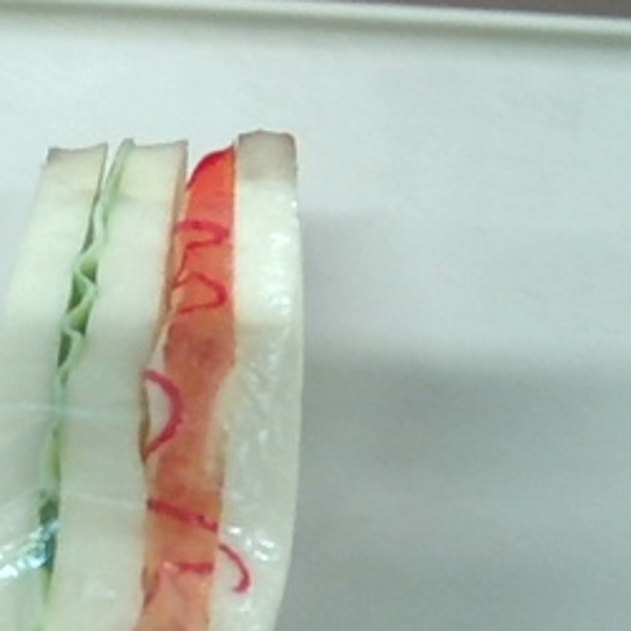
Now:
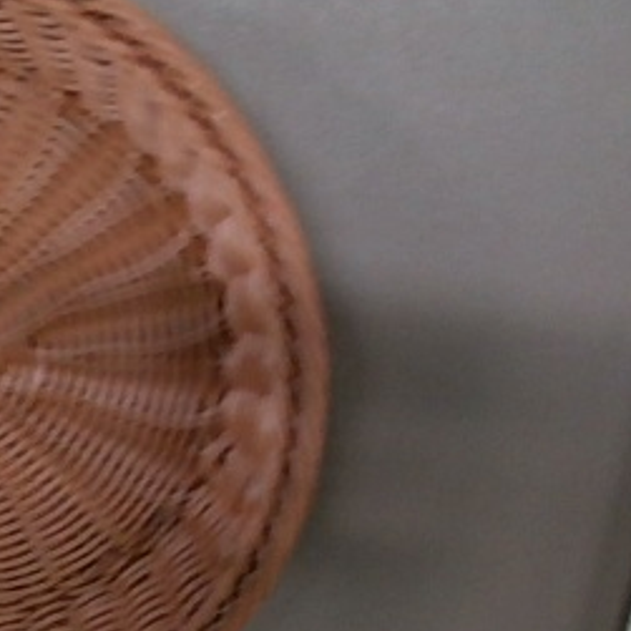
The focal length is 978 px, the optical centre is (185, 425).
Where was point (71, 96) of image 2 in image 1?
out of view
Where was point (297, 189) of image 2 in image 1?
out of view
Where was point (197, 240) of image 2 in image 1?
out of view
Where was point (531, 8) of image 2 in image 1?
out of view
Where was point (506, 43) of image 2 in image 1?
out of view
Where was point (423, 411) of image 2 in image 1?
out of view
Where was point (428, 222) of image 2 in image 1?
out of view
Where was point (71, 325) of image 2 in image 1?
out of view
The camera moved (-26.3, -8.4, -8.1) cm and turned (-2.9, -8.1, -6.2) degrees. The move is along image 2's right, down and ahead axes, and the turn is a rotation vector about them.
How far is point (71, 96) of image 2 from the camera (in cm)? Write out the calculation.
In image 1: out of view, so can't triangulate
Estimated depth ≈ 34.1 cm
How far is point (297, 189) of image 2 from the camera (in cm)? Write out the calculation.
In image 1: out of view, so can't triangulate
Estimated depth ≈ 34.8 cm
